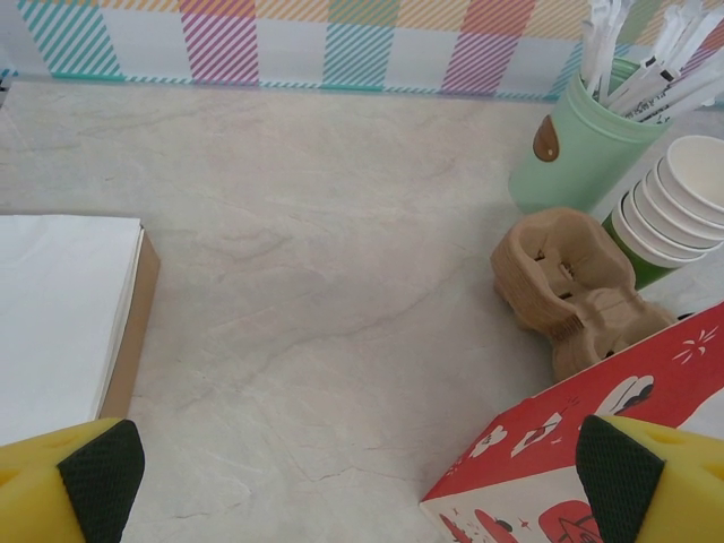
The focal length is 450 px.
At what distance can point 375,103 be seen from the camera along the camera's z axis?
1.975 ft

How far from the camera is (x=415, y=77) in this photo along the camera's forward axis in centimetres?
63.2

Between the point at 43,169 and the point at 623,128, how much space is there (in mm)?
589

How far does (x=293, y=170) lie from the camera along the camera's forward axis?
1.709 feet

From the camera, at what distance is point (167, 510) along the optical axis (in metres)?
0.330

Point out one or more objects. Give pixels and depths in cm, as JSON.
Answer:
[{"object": "white napkin box", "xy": [57, 317], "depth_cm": 33.0}, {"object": "bag", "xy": [526, 459], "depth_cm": 23.3}, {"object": "brown cardboard cup carrier", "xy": [571, 277], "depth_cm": 43.3}]

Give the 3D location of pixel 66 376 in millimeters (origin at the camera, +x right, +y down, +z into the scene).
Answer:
(-204, 73, 310)

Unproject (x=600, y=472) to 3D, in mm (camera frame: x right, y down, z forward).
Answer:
(48, 39, 86)

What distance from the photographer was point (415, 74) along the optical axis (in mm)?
627

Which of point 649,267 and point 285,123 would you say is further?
point 285,123

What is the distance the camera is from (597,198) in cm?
49.4

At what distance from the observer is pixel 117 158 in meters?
0.494

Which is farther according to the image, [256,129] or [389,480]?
[256,129]

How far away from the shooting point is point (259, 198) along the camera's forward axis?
19.40 inches

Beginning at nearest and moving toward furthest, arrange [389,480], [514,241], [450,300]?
[389,480] → [514,241] → [450,300]

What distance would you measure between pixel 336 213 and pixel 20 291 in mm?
295

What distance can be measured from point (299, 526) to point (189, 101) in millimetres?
496

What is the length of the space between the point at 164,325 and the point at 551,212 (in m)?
0.375
